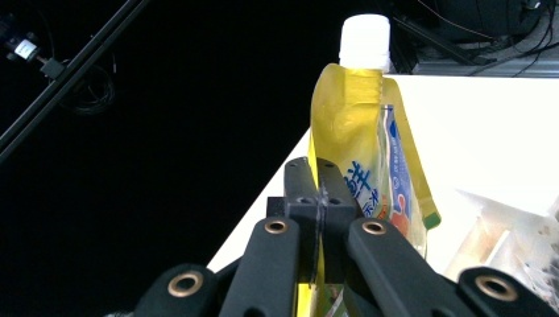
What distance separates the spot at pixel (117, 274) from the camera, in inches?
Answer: Approx. 40.2 in.
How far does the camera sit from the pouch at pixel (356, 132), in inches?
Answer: Approx. 5.7 in.
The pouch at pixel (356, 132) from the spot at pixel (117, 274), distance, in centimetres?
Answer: Approx. 115.3 cm.
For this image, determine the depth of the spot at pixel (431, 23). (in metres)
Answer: Approx. 1.369 m.
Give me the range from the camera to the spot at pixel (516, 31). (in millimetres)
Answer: Approx. 1178 mm.
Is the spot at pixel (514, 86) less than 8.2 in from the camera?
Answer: No.
